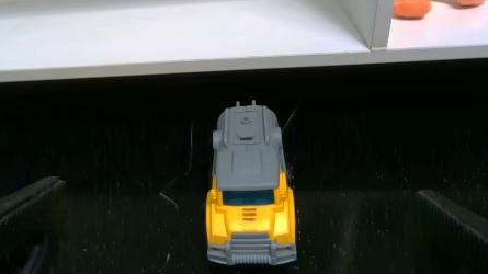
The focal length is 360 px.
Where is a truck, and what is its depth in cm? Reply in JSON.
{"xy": [250, 204], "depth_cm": 21.6}
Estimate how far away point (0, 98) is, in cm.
46.0
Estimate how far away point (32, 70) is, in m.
0.32
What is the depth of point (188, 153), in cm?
33.7
